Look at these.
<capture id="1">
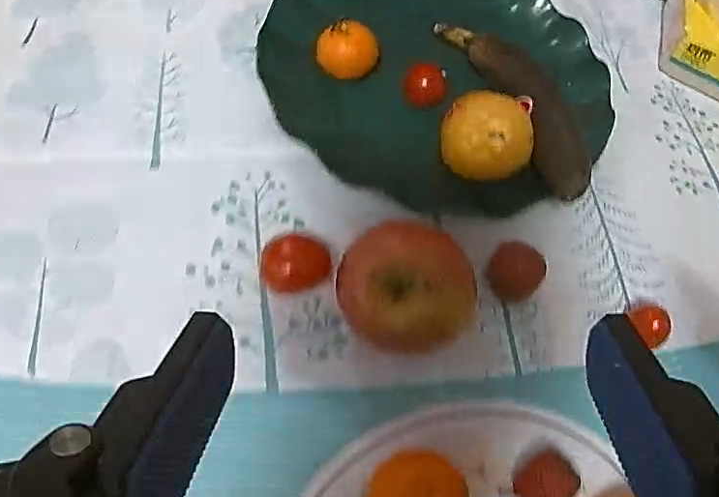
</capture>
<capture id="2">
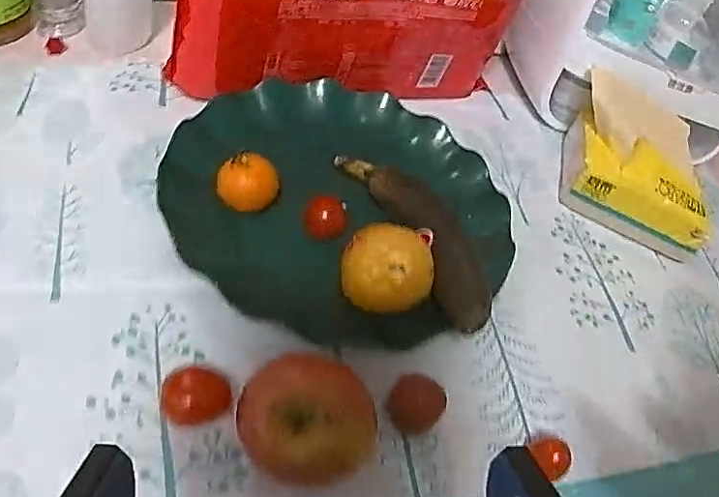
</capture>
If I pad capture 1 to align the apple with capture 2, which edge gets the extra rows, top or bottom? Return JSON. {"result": "top"}
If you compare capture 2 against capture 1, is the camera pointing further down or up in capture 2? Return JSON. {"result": "up"}
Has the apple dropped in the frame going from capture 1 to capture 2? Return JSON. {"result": "yes"}
